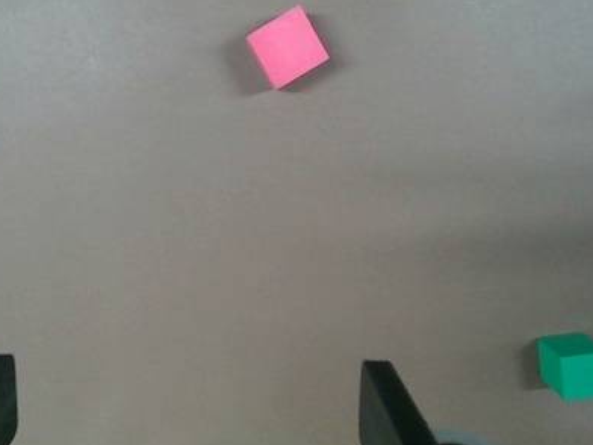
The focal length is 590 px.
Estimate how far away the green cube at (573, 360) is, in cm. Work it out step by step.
True size: about 6.8 cm
Edge pixels: (571, 333), (577, 398)
Apparent size = sqrt((577 - 571)^2 + (398 - 333)^2) = 65 px
Depth = focal length * true size / apparent size = 590 * 6.8 / 65 = 61.7 cm
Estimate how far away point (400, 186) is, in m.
0.639
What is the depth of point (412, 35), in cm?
61.6
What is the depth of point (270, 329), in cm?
66.8
